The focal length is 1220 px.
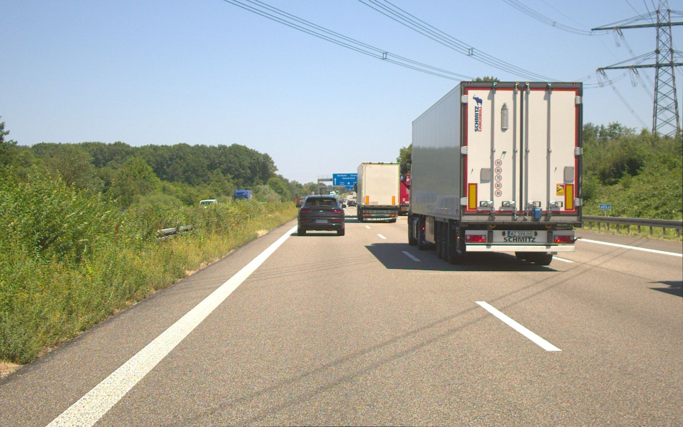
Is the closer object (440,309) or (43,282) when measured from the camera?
(43,282)

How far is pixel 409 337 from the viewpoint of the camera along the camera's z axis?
13.3 m

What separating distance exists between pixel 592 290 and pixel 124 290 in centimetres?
821

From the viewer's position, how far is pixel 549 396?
933 centimetres

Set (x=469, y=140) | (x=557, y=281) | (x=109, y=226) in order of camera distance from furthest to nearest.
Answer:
(x=469, y=140)
(x=557, y=281)
(x=109, y=226)

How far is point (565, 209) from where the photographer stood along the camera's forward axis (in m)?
24.6

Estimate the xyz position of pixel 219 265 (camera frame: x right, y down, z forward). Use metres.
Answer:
(-2.66, 1.25, 27.15)

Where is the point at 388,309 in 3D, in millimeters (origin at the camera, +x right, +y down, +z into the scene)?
(687, 1376, 16902)

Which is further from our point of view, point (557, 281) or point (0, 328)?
point (557, 281)

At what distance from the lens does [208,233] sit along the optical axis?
32.7 metres

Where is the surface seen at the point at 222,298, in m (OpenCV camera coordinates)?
(-1.76, 1.33, 18.33)

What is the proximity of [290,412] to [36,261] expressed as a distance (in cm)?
588

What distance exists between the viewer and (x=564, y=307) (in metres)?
17.3

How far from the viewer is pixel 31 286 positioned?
1350 cm

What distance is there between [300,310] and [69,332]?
4.49m

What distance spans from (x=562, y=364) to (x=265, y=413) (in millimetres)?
3668

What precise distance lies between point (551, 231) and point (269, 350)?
51.4 feet

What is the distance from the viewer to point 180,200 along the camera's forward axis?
3319 centimetres

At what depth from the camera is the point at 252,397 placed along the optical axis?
933 centimetres

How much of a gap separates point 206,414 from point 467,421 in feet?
6.07

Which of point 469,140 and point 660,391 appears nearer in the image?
point 660,391

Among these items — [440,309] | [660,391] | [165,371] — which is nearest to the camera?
[660,391]

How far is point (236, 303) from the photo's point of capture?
17588 mm
